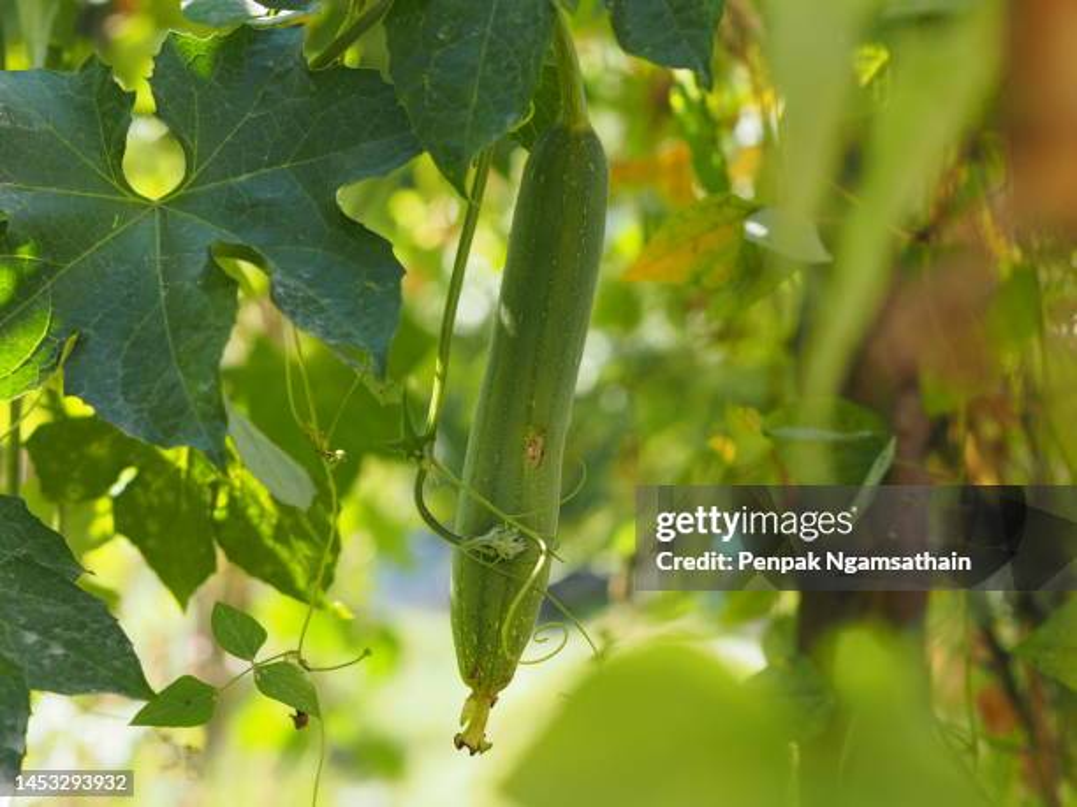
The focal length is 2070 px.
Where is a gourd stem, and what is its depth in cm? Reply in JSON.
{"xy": [456, 289], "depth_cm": 99.0}
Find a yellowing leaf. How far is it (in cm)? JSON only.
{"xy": [694, 243], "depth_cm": 125.0}
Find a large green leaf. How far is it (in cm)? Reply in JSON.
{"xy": [183, 507], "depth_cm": 118.4}
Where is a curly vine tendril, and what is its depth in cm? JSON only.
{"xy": [498, 570], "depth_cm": 95.8}
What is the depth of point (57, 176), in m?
0.981
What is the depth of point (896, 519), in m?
1.248
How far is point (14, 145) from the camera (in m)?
0.971
